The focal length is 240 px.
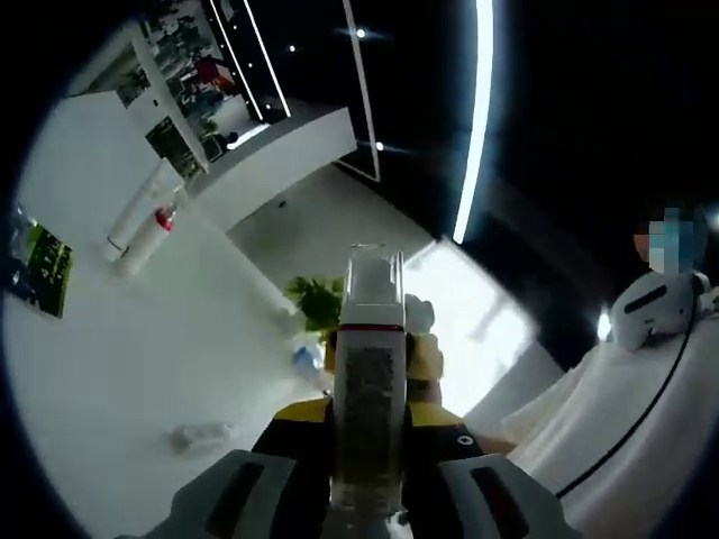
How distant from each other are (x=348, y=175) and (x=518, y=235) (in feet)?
8.866

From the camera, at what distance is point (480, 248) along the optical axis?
103.73 inches

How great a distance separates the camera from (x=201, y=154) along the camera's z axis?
1760mm

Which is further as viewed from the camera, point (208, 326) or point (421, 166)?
point (421, 166)

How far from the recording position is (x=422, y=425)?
0.082m

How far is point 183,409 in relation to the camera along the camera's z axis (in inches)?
8.85

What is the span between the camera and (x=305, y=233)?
3.066 metres

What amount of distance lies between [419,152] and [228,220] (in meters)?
2.400

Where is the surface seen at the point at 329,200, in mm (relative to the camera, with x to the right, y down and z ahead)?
(-606, -1360, 3280)

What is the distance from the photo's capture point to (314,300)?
3.768 feet

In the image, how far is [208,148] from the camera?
2.432 metres

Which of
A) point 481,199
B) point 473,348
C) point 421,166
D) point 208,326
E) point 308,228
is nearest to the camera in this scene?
point 208,326

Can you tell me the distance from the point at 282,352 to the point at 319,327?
305 mm

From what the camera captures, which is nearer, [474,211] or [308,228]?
[474,211]

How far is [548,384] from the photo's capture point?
204.6cm

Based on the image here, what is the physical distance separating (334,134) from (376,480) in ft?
10.381

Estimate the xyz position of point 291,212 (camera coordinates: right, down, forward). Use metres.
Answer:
(-1.165, -1.176, 3.219)

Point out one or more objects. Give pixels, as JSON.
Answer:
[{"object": "clear-capped white bottle", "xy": [369, 372]}]
